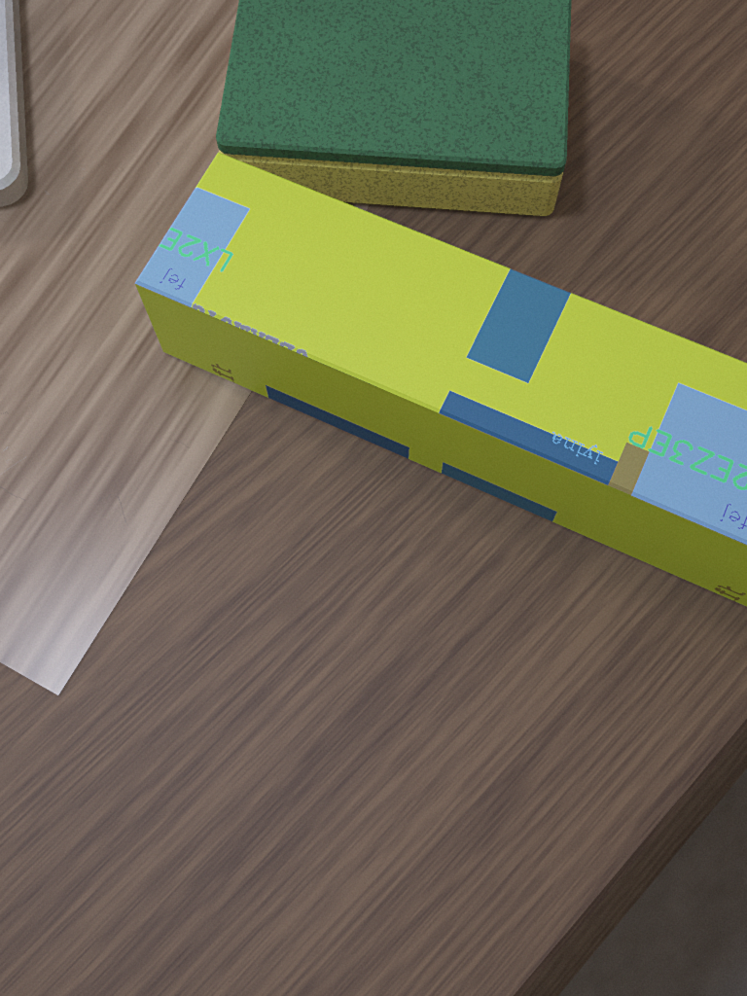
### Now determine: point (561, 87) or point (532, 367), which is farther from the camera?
point (561, 87)

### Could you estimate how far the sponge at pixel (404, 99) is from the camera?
approximately 0.323 m

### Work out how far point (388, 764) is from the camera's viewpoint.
approximately 0.281 m

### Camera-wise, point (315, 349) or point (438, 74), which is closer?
point (315, 349)

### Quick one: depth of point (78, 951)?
approximately 0.265 m

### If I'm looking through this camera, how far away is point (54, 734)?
approximately 0.284 m

